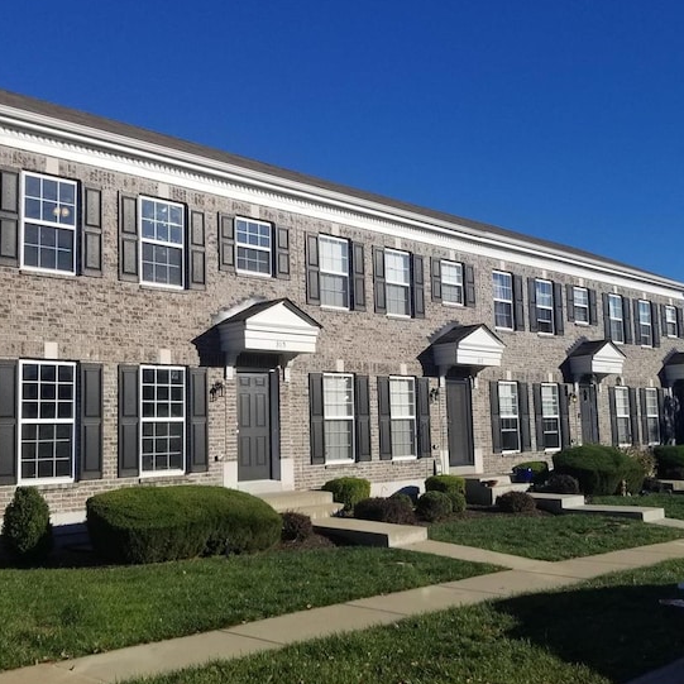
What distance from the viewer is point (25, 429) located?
43.1ft

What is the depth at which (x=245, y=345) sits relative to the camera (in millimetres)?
15379

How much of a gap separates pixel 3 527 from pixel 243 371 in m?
5.59

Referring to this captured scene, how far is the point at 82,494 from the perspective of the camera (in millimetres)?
13583

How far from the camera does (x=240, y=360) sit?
52.8ft

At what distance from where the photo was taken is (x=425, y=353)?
19901 millimetres

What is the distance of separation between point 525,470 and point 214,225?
9.94 meters

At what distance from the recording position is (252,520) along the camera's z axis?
12106 mm

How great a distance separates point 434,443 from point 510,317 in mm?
4949

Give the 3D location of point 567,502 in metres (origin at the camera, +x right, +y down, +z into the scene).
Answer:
(4.82, 3.44, 17.57)

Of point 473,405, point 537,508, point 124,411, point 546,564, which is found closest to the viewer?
point 546,564

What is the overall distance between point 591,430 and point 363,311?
32.3 ft

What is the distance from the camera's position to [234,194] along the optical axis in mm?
16463

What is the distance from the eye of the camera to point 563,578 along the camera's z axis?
1024 centimetres

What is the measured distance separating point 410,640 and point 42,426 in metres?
8.35

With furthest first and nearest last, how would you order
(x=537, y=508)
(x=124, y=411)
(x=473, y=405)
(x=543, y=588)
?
(x=473, y=405), (x=537, y=508), (x=124, y=411), (x=543, y=588)

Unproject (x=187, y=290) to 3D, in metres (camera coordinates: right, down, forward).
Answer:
(-2.88, -0.97, 15.45)

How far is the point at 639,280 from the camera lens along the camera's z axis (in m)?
27.9

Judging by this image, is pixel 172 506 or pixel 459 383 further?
pixel 459 383

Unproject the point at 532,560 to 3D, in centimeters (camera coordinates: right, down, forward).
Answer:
(272, 311, 1166)

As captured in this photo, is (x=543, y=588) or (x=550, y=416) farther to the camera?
(x=550, y=416)

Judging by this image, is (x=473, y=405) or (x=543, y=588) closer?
(x=543, y=588)

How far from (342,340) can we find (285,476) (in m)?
3.35
